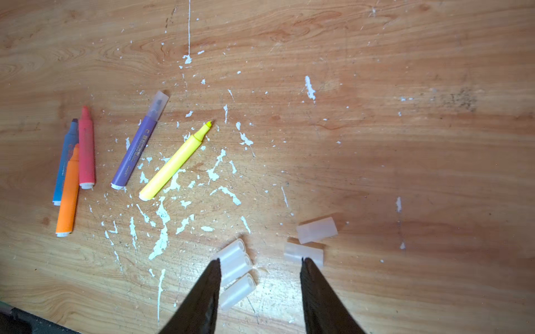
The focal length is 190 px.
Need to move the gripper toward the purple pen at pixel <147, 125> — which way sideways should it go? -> Left.
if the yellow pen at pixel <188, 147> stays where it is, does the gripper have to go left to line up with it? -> Yes.
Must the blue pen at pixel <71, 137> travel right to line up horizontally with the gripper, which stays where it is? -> Yes.
